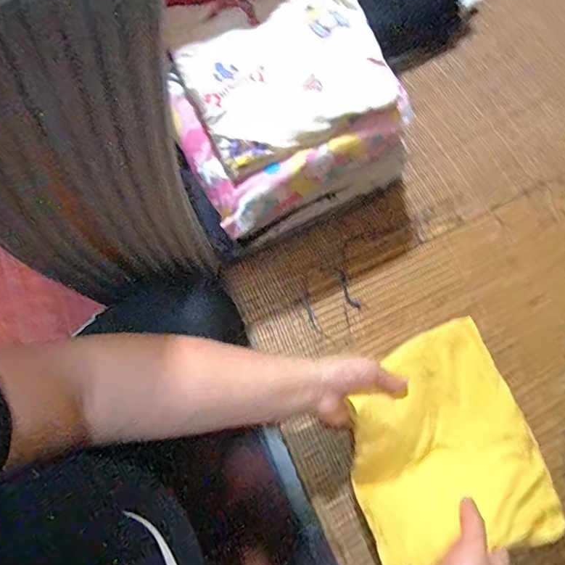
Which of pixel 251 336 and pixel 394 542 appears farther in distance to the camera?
pixel 251 336

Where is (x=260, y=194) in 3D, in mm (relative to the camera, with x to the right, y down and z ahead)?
(-23, -90, 425)

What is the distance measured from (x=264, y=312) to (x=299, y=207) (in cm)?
13.3

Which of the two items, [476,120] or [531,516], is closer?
[531,516]

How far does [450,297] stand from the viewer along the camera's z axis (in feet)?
1.811

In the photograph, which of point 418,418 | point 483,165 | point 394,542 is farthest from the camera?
point 483,165

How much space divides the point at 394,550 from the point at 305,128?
41.0cm

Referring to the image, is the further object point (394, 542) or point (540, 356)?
point (540, 356)

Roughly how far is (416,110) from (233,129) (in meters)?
0.327

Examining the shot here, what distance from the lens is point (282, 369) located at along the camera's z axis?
39.3 centimetres

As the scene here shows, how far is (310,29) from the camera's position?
1.430 feet

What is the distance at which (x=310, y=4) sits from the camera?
1.438ft

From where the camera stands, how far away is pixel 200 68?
0.425m

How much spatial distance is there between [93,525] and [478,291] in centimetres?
48.1

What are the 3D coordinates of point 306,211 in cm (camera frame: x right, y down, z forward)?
(2.9, -8.7, 50.6)

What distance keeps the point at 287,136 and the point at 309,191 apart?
0.221 ft

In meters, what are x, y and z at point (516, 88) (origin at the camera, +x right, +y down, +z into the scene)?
(0.350, -0.292, 0.616)

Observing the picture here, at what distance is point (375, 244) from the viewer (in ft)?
1.849

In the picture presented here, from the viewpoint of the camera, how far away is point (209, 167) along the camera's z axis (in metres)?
0.431

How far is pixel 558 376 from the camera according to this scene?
525 mm

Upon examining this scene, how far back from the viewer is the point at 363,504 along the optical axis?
43.4 cm

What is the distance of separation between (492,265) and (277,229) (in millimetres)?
290

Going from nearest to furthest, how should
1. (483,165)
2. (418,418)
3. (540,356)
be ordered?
(418,418) < (540,356) < (483,165)
